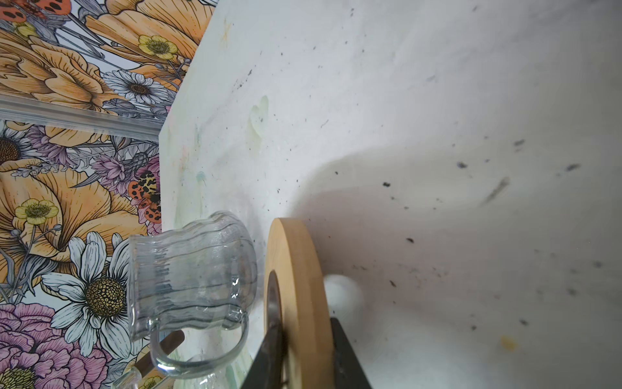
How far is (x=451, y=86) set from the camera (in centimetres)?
8.7

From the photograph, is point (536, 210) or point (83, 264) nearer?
point (536, 210)

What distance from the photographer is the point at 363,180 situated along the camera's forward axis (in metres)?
0.119

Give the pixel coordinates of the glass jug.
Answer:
(192,269)

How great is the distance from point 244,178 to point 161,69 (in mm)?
404

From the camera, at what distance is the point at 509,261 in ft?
0.247

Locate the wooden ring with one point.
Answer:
(295,256)

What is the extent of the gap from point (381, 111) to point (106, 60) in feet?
1.850

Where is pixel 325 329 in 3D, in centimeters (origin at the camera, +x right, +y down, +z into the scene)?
(0.7, 4.0, 7.5)

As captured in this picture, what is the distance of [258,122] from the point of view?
0.672 ft

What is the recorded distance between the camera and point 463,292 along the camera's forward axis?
0.279 ft

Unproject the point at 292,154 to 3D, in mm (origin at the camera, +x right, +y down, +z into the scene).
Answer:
(-10, -36, 166)

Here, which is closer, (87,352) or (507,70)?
(507,70)

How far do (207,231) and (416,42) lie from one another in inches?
7.42

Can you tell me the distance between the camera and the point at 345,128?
12.8cm

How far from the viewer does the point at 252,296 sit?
0.192 meters

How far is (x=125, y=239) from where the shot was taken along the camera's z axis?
0.635m

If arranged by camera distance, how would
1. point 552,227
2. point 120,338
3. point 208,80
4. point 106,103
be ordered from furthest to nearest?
point 120,338 → point 106,103 → point 208,80 → point 552,227

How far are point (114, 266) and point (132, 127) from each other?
38.1 centimetres
